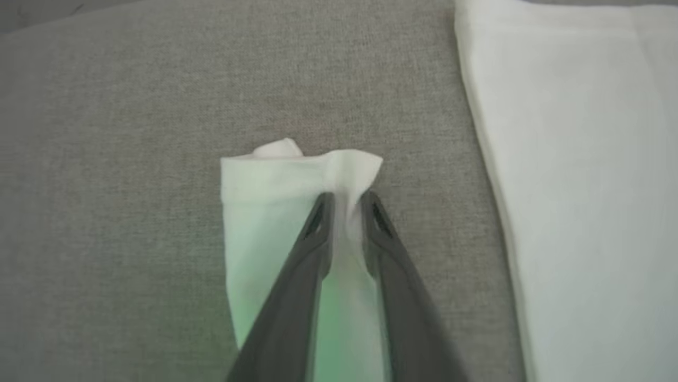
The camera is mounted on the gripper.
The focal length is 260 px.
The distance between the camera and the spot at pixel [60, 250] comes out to 11 cm.
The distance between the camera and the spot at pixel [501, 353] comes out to 9 cm.
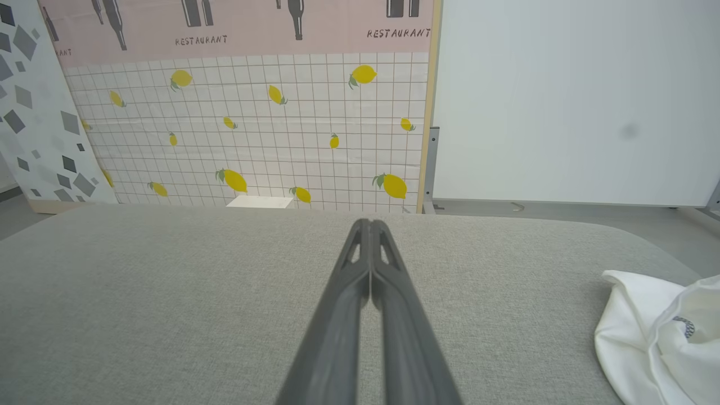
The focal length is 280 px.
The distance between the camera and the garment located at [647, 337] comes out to 22 cm.
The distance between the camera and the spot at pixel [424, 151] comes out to 90 cm.
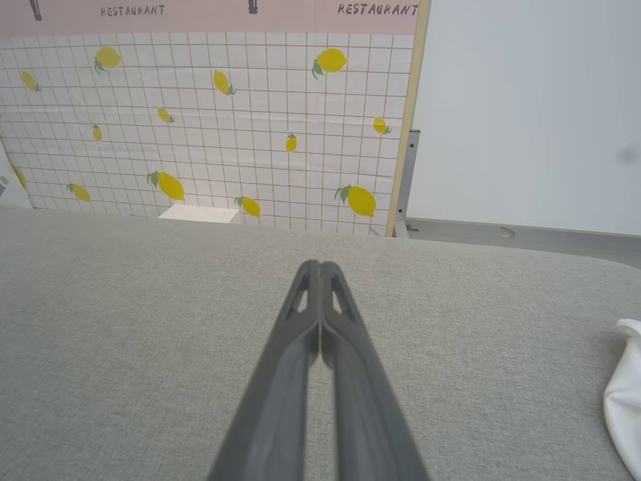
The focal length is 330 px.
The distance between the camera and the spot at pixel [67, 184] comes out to 107 cm.
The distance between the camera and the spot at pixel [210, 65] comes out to 82 cm.
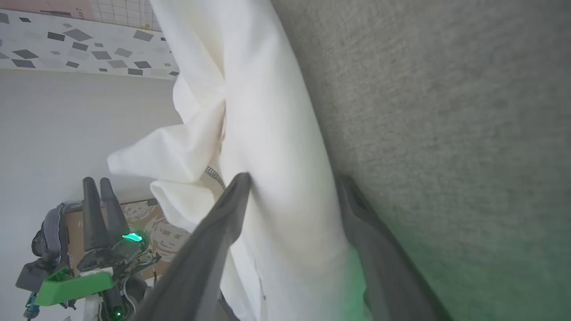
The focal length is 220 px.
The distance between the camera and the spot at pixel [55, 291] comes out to 23 cm.
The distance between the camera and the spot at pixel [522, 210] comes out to 5 cm.
